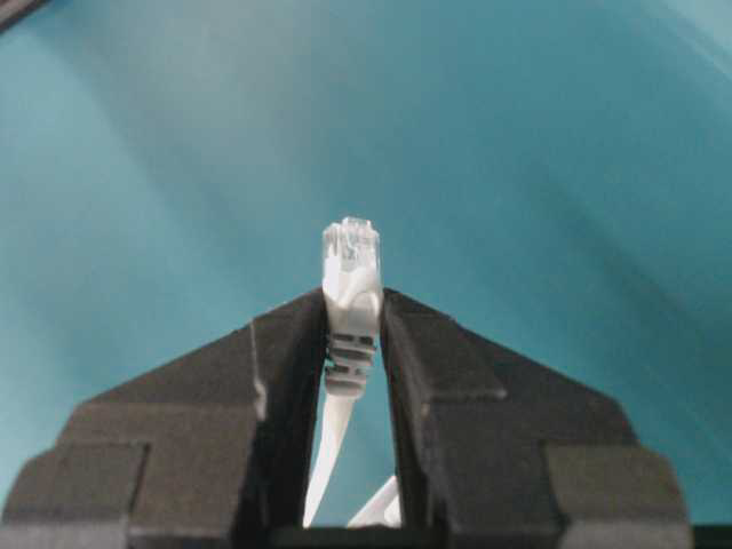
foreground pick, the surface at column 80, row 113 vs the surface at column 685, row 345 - the surface at column 685, row 345
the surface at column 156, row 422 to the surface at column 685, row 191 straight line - 0.233 meters
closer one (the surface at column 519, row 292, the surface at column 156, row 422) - the surface at column 156, row 422
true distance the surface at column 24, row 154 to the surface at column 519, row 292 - 0.206 meters
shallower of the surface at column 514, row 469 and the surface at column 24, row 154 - the surface at column 514, row 469
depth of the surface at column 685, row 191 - 0.261 meters
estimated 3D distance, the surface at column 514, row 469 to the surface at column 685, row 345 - 0.191 meters
